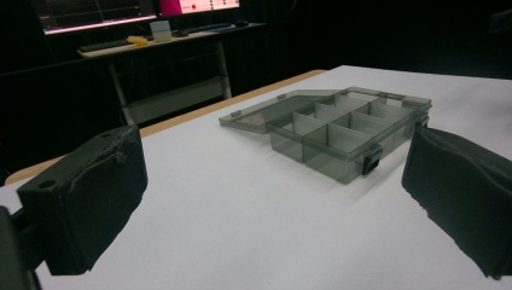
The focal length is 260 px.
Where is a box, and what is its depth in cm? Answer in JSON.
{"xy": [336, 129], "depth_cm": 32.5}
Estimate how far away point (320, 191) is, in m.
0.282
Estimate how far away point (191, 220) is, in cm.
26.5
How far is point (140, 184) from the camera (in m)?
0.082
